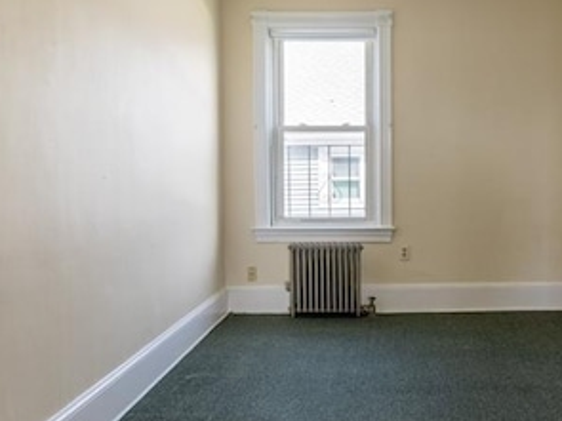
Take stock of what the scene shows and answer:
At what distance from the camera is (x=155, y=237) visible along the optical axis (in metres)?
2.83

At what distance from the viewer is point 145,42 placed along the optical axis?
2698mm

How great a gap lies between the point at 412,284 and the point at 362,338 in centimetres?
70

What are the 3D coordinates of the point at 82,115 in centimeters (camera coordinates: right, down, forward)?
(-75, -39, 217)

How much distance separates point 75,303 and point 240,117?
2.07m

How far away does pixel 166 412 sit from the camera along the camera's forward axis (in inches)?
98.0

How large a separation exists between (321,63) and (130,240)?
2024 millimetres

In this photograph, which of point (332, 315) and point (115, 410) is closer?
point (115, 410)

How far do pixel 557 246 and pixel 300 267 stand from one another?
1.94 metres

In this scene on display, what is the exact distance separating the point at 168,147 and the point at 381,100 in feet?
5.22

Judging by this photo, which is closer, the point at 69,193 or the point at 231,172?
the point at 69,193

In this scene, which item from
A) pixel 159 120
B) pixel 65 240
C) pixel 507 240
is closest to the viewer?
pixel 65 240

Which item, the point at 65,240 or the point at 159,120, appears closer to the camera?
the point at 65,240

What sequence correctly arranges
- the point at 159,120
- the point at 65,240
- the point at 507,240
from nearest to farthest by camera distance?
the point at 65,240, the point at 159,120, the point at 507,240

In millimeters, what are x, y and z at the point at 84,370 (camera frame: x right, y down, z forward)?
(-739, 620, 2244)

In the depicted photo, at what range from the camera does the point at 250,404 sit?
8.15ft

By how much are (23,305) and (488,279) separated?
2.96 metres

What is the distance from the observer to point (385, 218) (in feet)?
12.2

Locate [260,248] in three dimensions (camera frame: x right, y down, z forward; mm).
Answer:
(-118, 275, 3947)

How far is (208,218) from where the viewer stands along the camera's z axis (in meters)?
3.63

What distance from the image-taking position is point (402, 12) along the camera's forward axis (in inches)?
140

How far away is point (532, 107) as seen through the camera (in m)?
3.45

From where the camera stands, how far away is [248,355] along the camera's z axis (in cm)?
312
